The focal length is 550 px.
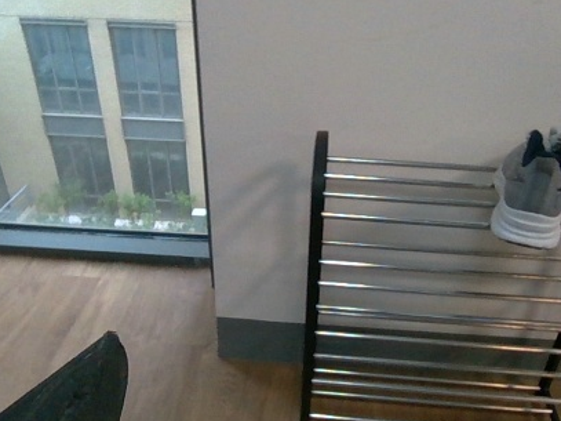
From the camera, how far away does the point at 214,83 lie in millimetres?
800

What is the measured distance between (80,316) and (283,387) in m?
0.538

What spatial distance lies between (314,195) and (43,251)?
42.03 inches

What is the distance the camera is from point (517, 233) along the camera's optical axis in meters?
0.656

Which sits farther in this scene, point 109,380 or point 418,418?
point 418,418

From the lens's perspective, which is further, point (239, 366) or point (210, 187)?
point (239, 366)

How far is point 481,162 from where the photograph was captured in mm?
805

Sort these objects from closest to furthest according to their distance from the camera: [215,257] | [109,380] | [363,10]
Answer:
[109,380] → [363,10] → [215,257]

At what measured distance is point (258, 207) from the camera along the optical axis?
2.924ft

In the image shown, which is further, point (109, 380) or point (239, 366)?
point (239, 366)

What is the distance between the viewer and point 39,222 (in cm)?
155.0

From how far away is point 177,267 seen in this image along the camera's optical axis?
144.8 centimetres

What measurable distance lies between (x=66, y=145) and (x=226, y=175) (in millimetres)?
722

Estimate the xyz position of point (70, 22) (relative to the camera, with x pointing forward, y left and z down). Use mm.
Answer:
(1260, 468, -419)

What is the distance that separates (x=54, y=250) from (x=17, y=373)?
41.6 cm

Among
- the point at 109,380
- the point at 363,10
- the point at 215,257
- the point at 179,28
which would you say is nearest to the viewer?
the point at 109,380

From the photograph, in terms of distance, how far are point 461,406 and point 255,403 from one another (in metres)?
0.380

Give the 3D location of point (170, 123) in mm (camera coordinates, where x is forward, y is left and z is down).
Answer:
(1351, 266, -209)

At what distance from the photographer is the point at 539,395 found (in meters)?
0.982

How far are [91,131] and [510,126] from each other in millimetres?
1007

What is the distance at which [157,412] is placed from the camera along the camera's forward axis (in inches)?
40.47

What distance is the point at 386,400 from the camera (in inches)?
38.75

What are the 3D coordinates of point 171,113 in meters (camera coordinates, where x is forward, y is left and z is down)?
(1.338, 0.260, -0.230)
